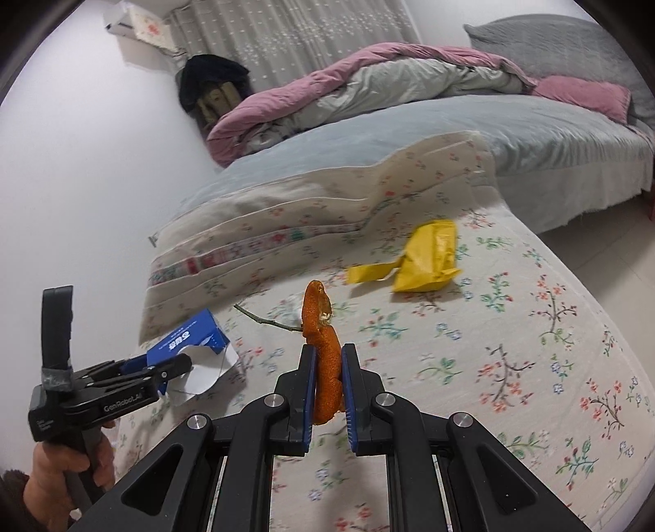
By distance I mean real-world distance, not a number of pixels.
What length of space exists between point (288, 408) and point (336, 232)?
0.886 feet

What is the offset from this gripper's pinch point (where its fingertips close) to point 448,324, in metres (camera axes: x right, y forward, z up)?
(0.105, 0.075, 0.004)

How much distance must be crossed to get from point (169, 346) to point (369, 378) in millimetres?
221

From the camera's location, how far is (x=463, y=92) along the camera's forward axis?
0.821 meters

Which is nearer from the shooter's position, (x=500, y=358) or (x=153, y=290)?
(x=500, y=358)

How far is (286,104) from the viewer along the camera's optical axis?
0.786 meters

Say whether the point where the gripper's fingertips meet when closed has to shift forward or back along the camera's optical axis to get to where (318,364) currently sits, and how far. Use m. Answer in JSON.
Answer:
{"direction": "back", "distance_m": 0.023}

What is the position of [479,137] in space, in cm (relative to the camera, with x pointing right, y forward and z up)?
(21.7, 26.9, 21.7)

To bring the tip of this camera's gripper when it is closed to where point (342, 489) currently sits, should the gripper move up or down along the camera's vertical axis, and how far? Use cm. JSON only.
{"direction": "down", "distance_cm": 10.7}

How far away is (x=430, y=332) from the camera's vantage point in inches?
8.13

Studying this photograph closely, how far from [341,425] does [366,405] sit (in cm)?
12.4

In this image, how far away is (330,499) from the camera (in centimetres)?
13.4

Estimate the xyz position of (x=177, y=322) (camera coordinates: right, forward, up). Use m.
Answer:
(-0.238, 0.344, -0.054)

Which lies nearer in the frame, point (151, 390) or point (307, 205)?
point (151, 390)

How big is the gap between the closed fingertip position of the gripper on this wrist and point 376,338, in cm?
10.2

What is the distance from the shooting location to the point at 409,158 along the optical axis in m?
0.269

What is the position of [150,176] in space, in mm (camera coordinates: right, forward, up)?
(-1058, 1116, 662)

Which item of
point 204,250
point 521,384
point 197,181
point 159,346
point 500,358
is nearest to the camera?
point 521,384

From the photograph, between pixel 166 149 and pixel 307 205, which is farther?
pixel 166 149

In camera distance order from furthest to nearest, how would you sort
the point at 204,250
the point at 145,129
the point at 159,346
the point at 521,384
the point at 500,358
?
the point at 145,129, the point at 204,250, the point at 159,346, the point at 500,358, the point at 521,384

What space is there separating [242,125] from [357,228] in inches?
31.46

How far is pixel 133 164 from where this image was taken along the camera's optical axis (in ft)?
3.170

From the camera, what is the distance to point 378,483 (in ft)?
0.440

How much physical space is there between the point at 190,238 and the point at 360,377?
0.311 metres

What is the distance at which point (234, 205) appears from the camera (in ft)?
0.980

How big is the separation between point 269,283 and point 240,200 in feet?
0.385

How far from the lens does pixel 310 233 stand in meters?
0.320
